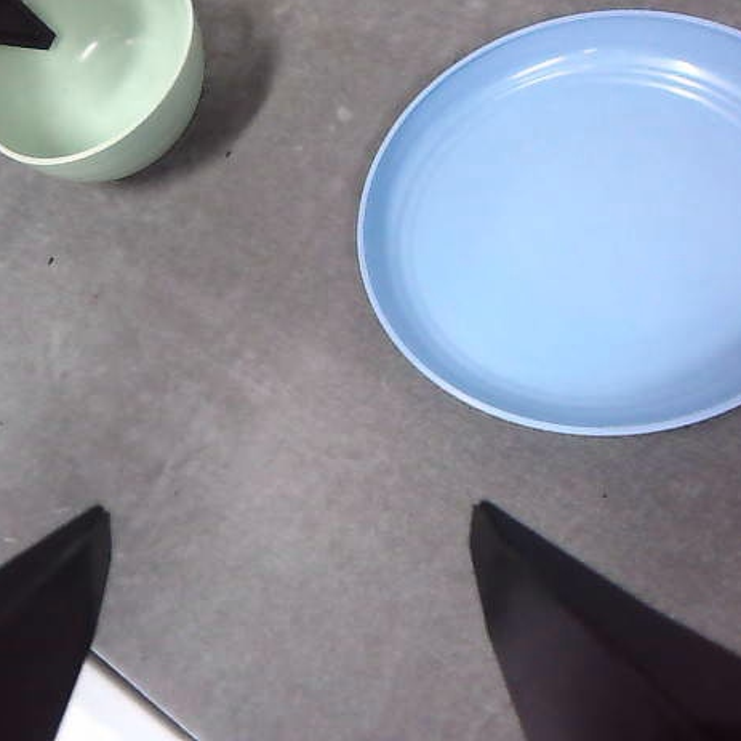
1. For someone behind the camera facing the same way, is the green bowl at (93, 108) on their right-hand side?
A: yes
B: no
B
2. If the camera pans steadily, which direction, right or left, keeps the green bowl at (93, 108) in view the longest?
A: right
B: left
B
3. Does the part of the blue plate at (573, 220) lie within pixel columns 0 to width / 2?
A: yes
B: no
B
